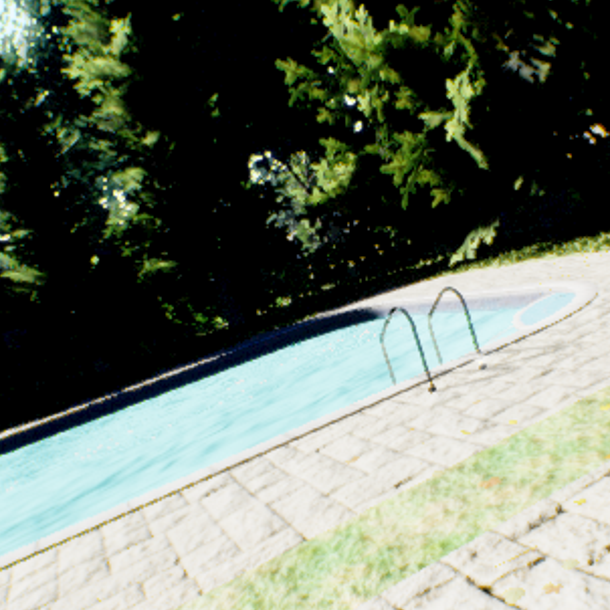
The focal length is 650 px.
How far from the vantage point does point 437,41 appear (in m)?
16.9

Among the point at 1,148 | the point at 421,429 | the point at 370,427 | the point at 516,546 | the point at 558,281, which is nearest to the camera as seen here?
the point at 516,546

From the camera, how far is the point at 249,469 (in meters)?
6.15

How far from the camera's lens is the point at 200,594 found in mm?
3916

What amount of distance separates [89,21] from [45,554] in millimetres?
22621

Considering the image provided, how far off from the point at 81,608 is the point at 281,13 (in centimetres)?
2176

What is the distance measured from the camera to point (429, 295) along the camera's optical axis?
48.1ft

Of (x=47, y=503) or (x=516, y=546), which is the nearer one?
(x=516, y=546)

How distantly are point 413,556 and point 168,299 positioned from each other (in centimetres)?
2166

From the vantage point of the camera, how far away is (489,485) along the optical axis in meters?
3.99

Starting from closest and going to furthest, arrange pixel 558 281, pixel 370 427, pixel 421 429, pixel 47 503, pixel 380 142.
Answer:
pixel 421 429 → pixel 370 427 → pixel 558 281 → pixel 47 503 → pixel 380 142

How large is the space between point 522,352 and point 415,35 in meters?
12.1

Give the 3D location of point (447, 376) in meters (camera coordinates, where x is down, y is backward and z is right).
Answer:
(0.83, -7.09, 1.63)

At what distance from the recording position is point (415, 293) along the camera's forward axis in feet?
53.9

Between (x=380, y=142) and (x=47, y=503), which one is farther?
(x=380, y=142)

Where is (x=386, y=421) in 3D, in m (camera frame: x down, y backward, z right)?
(1.15, -6.19, 0.82)

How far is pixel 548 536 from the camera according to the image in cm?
319

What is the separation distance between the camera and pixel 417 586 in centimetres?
316

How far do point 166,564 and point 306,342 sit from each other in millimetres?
12810

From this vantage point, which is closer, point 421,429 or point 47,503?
point 421,429

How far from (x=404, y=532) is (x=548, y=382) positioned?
2.55 meters

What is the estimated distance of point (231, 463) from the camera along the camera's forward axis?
642 cm

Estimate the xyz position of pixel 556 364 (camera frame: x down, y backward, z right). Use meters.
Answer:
(0.60, -6.13, 2.49)
